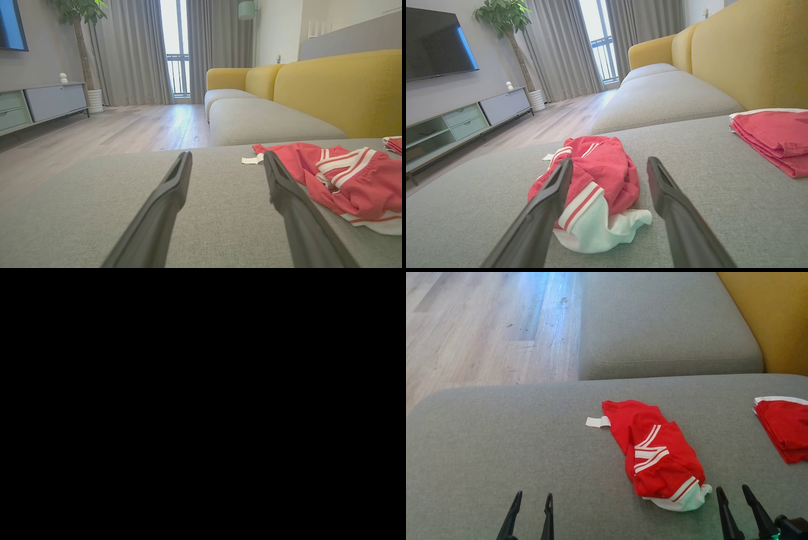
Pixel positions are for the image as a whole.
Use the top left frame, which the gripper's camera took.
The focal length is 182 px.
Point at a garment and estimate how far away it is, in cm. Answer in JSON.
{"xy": [356, 182], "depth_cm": 22.8}
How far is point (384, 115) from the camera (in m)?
0.703
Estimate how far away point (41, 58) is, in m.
2.159
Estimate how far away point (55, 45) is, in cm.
239.0
